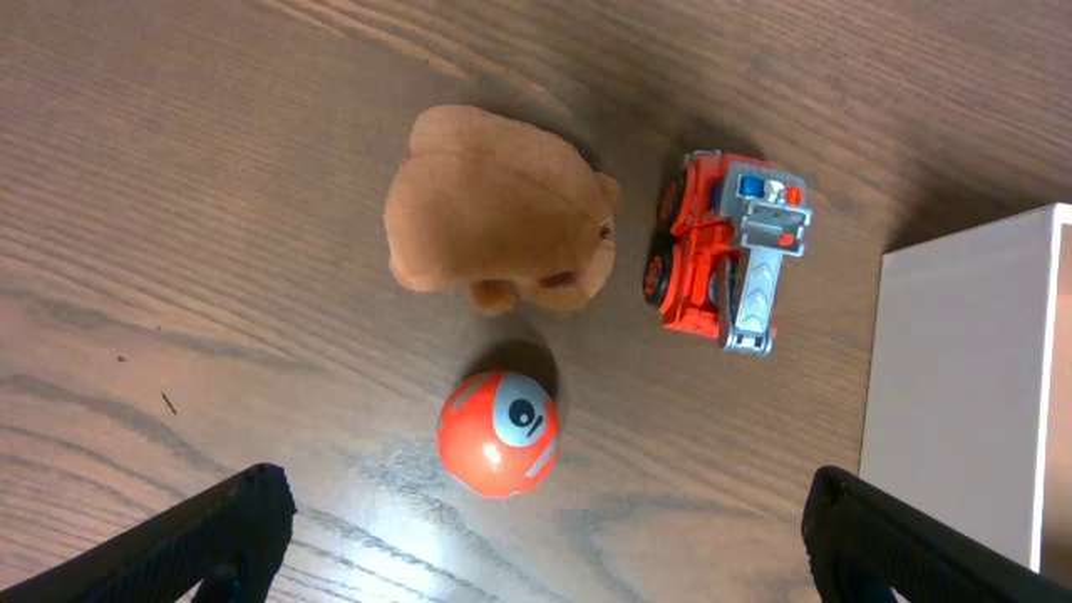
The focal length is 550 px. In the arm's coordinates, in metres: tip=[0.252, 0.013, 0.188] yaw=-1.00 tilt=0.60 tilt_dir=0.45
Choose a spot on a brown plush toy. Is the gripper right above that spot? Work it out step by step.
Brown plush toy: at (499, 201)
Spot straight below the gripper: (508, 424)
Gap right in the image ≈ -0.007 m
Gap up in the image ≈ 0.090 m
Image right, in the arm's axes = (cos(yaw), sin(yaw)) = (cos(-1.00), sin(-1.00)) = (0.540, -0.841)
Image up, in the arm's axes = (-sin(yaw), cos(yaw)) = (0.841, 0.540)
Move = gap right × image right + gap up × image up = -0.007 × (0.540, -0.841) + 0.090 × (0.841, 0.540) = (0.072, 0.054) m
Goal = tip + move = (0.252, 0.013) + (0.072, 0.054) = (0.324, 0.067) m
Distance to move = √(0.072² + 0.054²) = 0.090 m
Lined up (within 0.02 m)? 0.090 ≥ 0.02, so no
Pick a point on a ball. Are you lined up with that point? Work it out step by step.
Ball: at (496, 432)
Spot straight below the gripper: (508, 424)
Gap right in the image ≈ -0.005 m
Gap up in the image ≈ -0.003 m
Image right, in the arm's axes = (cos(yaw), sin(yaw)) = (cos(-1.00), sin(-1.00)) = (0.540, -0.841)
Image up, in the arm's axes = (-sin(yaw), cos(yaw)) = (0.841, 0.540)
Move = gap right × image right + gap up × image up = -0.005 × (0.540, -0.841) + (-0.003) × (0.841, 0.540) = (-0.005, 0.003) m
Goal = tip + move = (0.252, 0.013) + (-0.005, 0.003) = (0.247, 0.016) m
Distance to move = √((-0.005)² + 0.003²) = 0.006 m
Lined up (within 0.02 m)? 0.006 < 0.02, so yes
